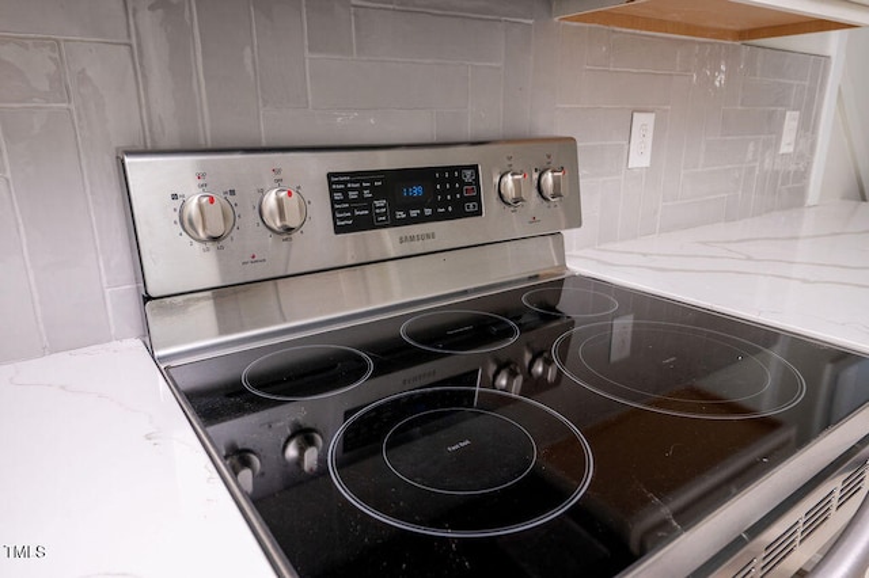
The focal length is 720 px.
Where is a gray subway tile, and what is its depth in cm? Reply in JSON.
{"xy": [103, 143], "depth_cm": 88.0}
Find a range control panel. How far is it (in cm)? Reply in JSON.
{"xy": [337, 206], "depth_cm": 97.2}
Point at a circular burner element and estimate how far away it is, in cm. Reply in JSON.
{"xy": [459, 463], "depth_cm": 69.4}
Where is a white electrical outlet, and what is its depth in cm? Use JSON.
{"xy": [640, 140], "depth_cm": 146.5}
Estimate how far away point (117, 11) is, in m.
0.857
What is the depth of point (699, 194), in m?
1.673
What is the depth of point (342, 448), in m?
0.718
